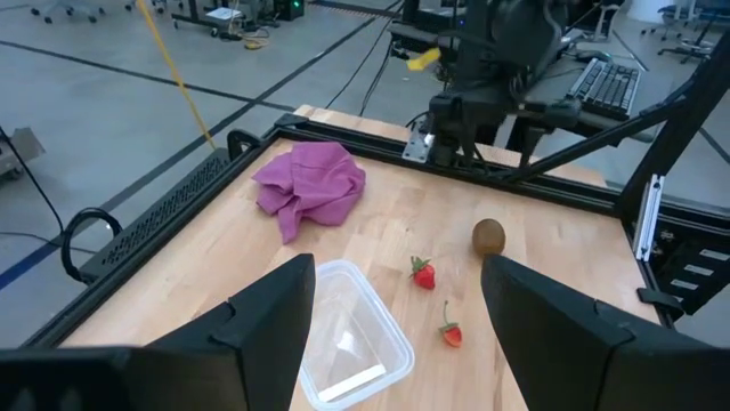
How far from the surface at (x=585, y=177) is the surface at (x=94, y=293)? 36 inches
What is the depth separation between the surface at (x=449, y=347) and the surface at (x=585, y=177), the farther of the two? 13 inches
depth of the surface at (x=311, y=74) 137 inches
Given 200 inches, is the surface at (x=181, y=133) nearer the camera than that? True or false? True
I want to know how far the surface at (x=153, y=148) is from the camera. 88 inches
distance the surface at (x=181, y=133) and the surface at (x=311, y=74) 58 inches
